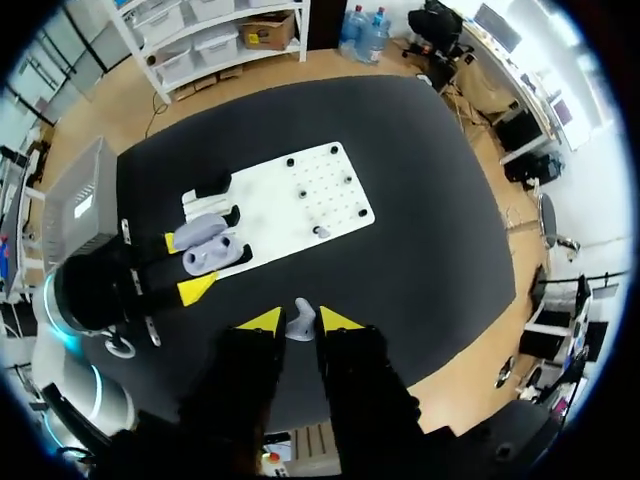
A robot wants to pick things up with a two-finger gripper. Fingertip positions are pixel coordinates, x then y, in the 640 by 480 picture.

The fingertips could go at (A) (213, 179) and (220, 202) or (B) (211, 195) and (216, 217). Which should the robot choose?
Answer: A

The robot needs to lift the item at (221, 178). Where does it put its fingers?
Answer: [[212, 176], [227, 202]]

